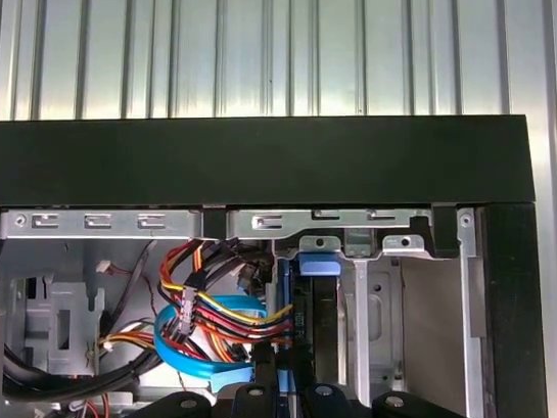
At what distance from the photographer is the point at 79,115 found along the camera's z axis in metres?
0.335

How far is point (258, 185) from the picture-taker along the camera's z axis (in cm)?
15.9

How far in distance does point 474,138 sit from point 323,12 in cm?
23.7

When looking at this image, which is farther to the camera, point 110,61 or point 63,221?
point 110,61

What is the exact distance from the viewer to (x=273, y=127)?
161 mm

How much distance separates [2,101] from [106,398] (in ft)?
0.855

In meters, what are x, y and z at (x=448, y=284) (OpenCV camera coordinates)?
(0.088, 0.039, 0.213)

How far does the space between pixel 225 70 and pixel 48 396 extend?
0.266 meters

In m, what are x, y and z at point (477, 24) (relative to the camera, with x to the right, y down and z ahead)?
(0.171, -0.159, 0.348)

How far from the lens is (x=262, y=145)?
0.160 metres

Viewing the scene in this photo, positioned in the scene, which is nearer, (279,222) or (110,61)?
(279,222)

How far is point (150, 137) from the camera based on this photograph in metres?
0.160

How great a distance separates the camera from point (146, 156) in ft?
0.524

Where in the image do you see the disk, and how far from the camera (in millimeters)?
(324,311), 175 millimeters

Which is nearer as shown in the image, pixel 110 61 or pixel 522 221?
pixel 522 221

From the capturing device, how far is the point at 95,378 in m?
0.250

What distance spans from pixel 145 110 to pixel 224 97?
6.8 cm

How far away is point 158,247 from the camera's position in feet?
1.052
